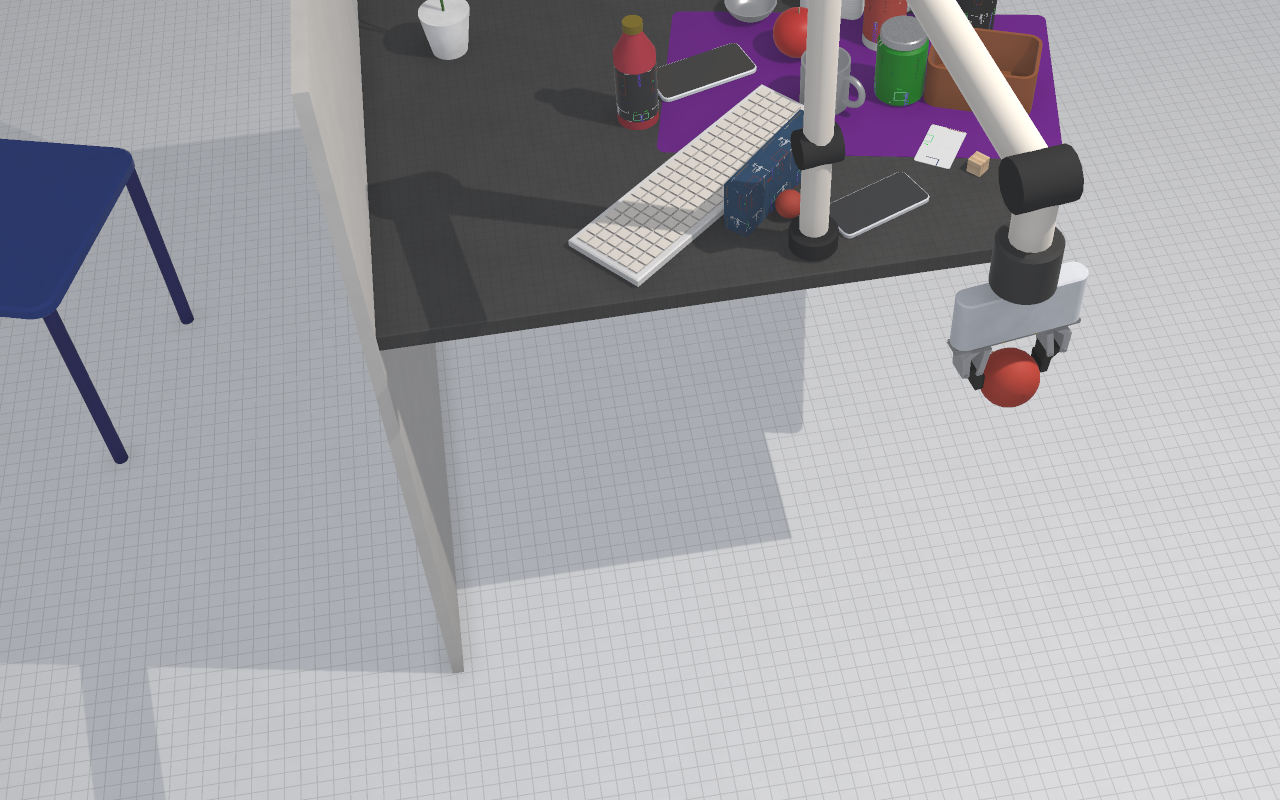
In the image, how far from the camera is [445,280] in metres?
2.164

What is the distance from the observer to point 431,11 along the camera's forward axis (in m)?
2.443

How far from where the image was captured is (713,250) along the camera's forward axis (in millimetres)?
2175

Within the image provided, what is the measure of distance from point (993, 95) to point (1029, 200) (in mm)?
122

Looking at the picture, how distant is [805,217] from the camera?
2.111m

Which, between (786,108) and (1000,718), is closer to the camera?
(786,108)

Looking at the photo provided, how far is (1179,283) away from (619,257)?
1614 mm

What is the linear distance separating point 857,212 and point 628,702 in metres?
0.992

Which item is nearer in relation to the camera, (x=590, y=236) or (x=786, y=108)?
(x=590, y=236)

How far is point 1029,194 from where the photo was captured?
53.56 inches

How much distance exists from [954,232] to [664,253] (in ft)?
1.332

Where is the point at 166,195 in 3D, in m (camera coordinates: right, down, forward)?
(-1.096, -0.473, 3.611)

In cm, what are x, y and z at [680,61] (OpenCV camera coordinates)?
(6.3, -52.8, 243.5)

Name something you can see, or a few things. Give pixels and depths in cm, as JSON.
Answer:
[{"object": "jar", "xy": [901, 61], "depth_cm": 228.2}, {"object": "card", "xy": [940, 146], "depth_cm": 228.9}]

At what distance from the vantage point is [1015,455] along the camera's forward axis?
118.31 inches

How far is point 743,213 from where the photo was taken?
7.070 ft

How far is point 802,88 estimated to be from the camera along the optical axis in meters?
2.335

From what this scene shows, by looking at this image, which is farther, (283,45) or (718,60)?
(283,45)
